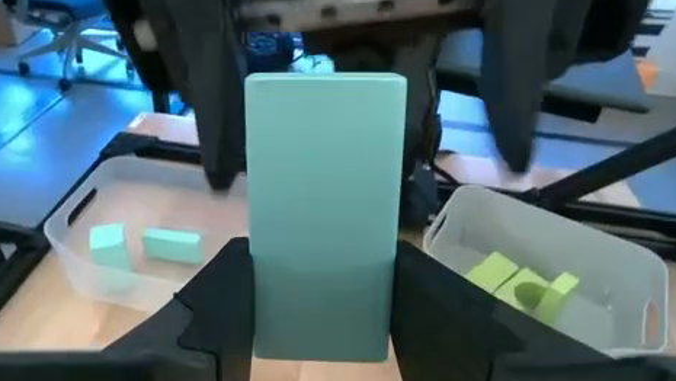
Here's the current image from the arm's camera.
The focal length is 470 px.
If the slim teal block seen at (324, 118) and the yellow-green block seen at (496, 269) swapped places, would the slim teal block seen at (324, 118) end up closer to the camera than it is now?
No.
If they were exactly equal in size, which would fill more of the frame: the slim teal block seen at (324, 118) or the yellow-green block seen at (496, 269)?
The slim teal block.
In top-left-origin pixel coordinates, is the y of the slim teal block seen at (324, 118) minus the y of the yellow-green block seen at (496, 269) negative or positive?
Negative.
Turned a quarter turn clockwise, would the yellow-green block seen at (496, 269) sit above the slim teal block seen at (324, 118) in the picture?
No.
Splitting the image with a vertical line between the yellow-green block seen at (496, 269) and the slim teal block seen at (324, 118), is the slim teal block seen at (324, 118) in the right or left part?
Left.
